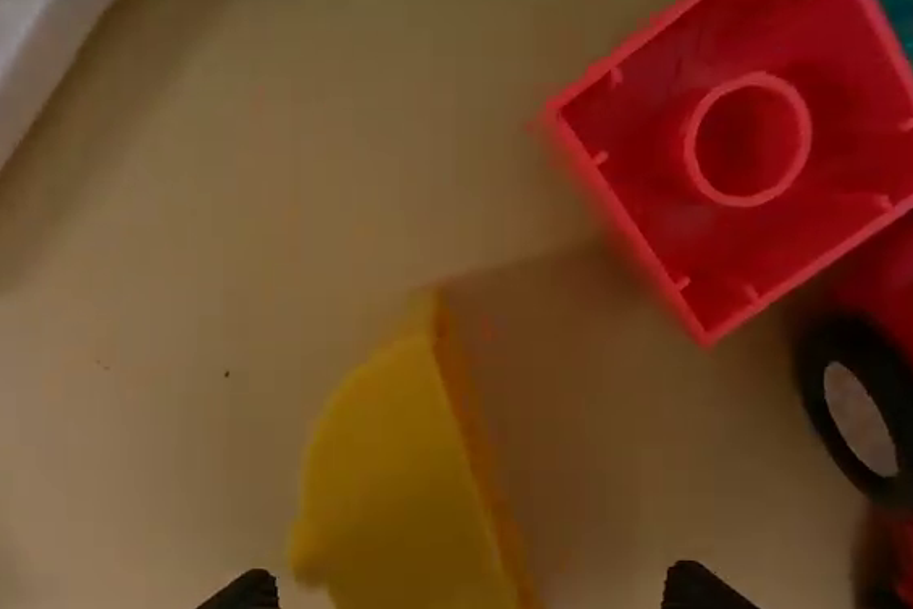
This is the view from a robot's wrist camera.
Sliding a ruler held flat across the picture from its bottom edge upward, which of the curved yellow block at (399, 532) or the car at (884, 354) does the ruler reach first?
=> the curved yellow block
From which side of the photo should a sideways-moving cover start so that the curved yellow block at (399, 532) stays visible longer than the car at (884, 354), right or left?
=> right
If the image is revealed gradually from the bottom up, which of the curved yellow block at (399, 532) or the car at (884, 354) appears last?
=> the car
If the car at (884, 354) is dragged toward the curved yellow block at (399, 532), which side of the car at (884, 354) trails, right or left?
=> right
